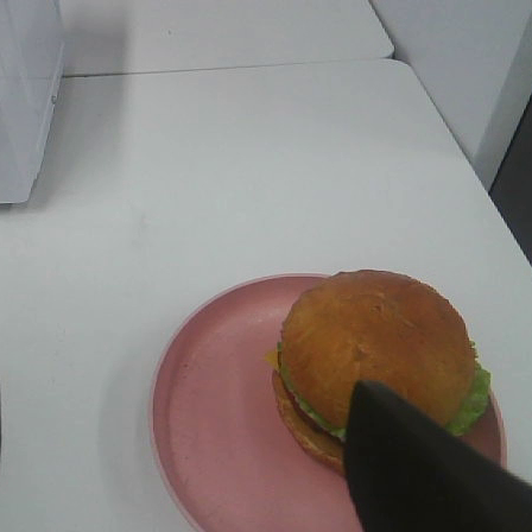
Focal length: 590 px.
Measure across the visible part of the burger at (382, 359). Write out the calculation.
Physical size: about 11.4 cm
Edge pixels: (276, 392), (467, 334)
Size in the image = sqrt((467 - 276)^2 + (392 - 334)^2) = 200 px
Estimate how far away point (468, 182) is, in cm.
53.6
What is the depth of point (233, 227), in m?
0.512
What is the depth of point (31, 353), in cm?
43.3
